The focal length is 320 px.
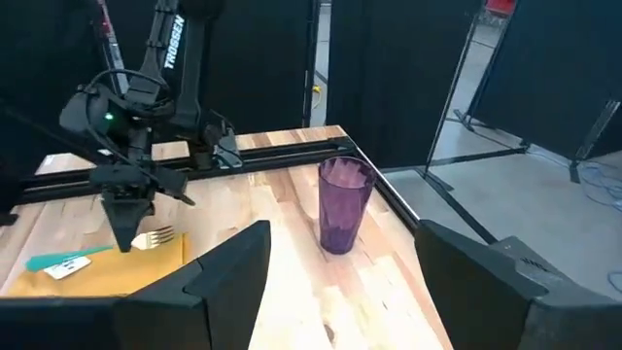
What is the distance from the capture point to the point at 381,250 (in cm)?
57.2

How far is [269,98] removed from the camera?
59.68 inches

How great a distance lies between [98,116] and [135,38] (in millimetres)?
961

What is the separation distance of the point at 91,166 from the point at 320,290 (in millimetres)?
600

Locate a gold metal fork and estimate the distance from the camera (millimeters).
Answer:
(151, 238), 544 millimeters

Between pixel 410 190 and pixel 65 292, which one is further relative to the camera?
pixel 410 190

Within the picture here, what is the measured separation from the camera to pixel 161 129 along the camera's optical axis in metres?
0.578

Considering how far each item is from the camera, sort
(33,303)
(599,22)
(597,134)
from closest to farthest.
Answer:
(33,303), (599,22), (597,134)

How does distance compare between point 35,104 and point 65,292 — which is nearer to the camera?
point 65,292

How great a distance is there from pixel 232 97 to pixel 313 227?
1.023 meters

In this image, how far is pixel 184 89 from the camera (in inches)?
23.36

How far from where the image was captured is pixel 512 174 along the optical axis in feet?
7.120

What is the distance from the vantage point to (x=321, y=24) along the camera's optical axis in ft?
4.726

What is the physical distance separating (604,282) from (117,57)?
2326 millimetres

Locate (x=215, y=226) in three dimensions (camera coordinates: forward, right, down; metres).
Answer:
(0.597, -0.184, 0.093)

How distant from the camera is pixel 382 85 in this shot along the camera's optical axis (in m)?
1.682

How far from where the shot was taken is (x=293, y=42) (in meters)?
1.397

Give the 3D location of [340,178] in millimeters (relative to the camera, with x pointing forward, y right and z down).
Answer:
(536, 48, 2)
